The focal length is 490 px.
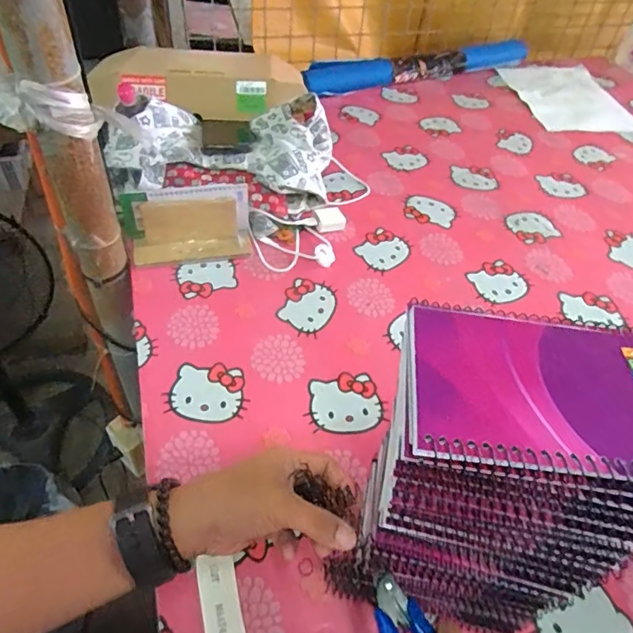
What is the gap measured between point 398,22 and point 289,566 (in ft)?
3.748

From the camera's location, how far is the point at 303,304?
2.106 ft

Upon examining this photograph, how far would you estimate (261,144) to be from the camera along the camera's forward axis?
74.0 centimetres

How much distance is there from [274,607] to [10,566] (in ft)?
0.710

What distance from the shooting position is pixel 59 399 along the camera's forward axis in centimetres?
142.7

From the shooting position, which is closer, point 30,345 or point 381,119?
point 381,119

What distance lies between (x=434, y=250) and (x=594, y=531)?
0.506m

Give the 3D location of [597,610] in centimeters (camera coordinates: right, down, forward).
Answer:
(24.0, 25.1, 44.7)

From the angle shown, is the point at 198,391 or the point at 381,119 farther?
the point at 381,119

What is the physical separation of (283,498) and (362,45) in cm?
108.7

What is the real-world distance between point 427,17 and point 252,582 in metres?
1.207

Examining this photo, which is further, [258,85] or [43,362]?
[43,362]

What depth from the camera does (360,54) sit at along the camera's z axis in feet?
3.701

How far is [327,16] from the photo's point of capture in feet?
3.455

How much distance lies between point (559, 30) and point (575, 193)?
0.696 metres

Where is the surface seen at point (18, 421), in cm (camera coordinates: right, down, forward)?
(-84.7, 29.6, 138.2)

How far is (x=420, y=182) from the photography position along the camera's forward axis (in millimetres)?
846

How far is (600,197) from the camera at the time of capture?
0.847 meters

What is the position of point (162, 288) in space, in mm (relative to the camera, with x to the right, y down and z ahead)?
(-202, -37, 635)

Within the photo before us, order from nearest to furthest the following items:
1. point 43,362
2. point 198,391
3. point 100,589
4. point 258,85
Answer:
1. point 100,589
2. point 198,391
3. point 258,85
4. point 43,362

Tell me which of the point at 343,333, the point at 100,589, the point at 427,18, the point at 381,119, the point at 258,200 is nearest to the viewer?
the point at 100,589

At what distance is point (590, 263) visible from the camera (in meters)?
0.739

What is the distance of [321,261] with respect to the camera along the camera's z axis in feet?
2.252
